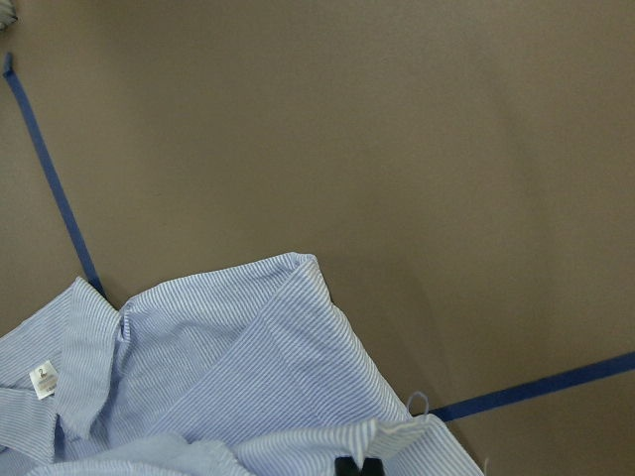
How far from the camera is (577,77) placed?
256mm

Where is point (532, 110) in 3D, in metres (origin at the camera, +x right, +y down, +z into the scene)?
(0.123, -0.072, 0.263)

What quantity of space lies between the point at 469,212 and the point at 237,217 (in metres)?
0.150

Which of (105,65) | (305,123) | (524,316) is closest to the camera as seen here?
(524,316)

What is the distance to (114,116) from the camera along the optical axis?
0.332 meters

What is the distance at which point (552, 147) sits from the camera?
26.2cm

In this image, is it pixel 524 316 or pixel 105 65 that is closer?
pixel 524 316

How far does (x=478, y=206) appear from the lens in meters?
0.274

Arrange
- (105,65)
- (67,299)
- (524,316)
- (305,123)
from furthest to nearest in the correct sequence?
(67,299) > (105,65) > (305,123) > (524,316)

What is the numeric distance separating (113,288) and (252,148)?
0.151m

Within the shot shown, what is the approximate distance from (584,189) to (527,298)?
0.070 metres

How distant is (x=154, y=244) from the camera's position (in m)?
0.331

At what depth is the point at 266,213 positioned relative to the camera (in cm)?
30.6

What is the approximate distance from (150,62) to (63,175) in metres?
0.109

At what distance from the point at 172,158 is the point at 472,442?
0.272 m

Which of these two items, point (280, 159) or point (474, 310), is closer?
point (474, 310)

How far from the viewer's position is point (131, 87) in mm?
327

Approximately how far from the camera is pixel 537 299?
27.0 cm

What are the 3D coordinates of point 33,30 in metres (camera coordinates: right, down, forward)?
(-0.215, -0.155, 0.343)

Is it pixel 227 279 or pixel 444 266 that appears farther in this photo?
pixel 227 279

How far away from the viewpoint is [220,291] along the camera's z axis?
0.318 metres

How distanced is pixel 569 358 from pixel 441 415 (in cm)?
8.3

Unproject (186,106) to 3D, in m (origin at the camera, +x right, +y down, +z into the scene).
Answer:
(-0.092, -0.090, 0.317)
